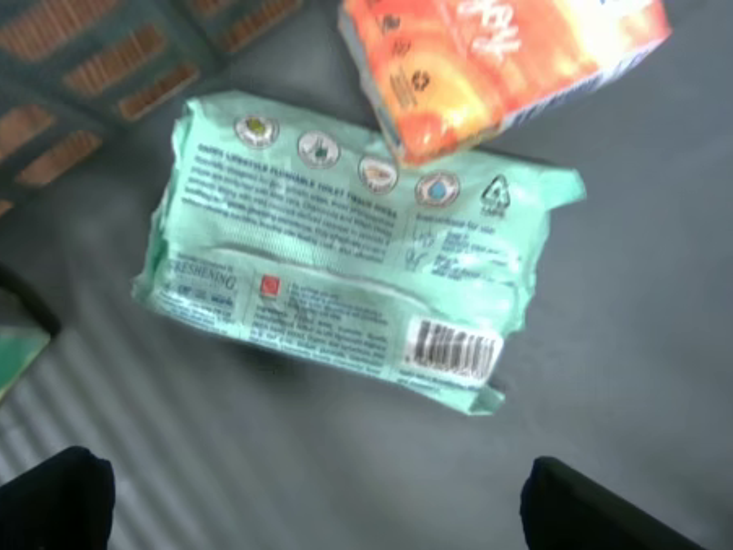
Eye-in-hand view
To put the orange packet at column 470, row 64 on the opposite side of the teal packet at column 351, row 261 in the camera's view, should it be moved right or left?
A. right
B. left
B. left
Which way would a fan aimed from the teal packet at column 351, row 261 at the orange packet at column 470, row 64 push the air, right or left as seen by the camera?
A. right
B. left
A. right
